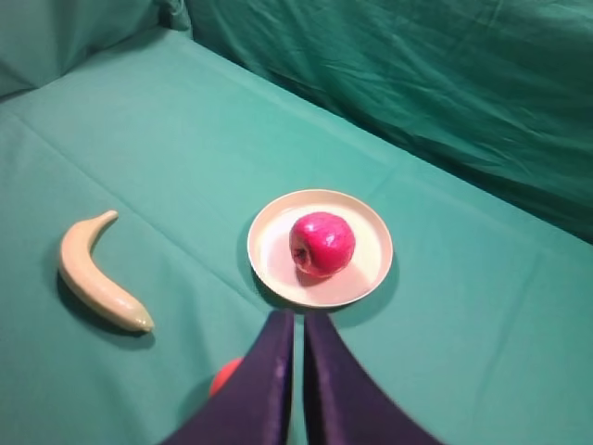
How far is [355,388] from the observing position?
0.265 ft

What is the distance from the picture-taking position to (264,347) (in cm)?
9.5

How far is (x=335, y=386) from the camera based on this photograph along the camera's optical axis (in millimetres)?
81

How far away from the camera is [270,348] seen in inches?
3.73

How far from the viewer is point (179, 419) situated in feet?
1.257

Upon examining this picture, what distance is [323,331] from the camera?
10.3 centimetres

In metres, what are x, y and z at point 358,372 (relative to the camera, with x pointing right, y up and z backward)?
(0.012, -0.030, -0.087)

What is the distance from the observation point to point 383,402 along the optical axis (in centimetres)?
7.7

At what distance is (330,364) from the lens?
0.088 metres

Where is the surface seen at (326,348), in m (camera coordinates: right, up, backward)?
(0.006, -0.028, -0.095)

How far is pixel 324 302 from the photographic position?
450mm
